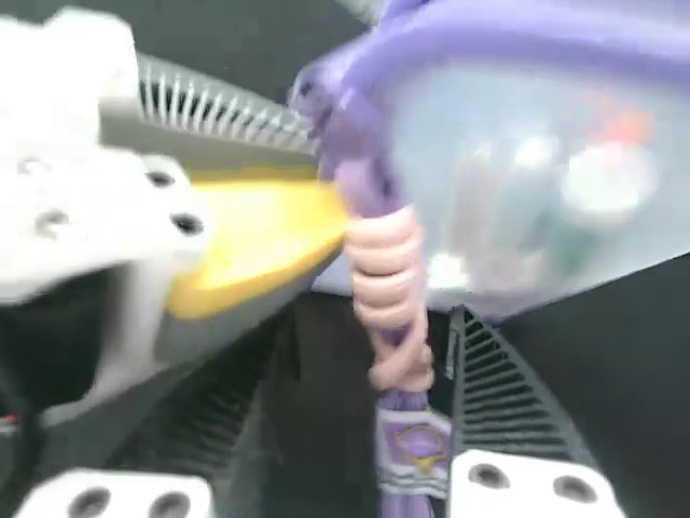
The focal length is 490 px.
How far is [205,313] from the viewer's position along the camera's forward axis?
0.278ft

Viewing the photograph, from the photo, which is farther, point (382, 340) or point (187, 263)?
point (382, 340)

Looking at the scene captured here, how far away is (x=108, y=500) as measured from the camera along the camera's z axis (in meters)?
0.071

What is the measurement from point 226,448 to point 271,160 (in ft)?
0.239

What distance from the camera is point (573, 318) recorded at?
303 mm

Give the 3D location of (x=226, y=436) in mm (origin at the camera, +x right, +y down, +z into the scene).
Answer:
(-20, 33, 89)

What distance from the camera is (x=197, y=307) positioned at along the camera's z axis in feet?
0.268

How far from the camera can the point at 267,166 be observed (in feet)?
0.428

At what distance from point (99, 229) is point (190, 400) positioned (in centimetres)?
4.2

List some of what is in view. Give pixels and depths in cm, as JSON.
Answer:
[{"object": "purple tag", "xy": [415, 442], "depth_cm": 13.5}]

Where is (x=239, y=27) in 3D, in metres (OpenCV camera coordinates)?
(-0.084, -0.189, 0.415)

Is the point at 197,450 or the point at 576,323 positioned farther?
the point at 576,323

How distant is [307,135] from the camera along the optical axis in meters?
0.134

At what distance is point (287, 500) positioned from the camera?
19.9 centimetres

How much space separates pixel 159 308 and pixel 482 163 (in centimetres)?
8.7

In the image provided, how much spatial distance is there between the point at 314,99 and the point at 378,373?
68 millimetres

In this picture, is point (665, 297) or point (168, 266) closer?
point (168, 266)

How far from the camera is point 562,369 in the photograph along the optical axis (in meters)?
0.277
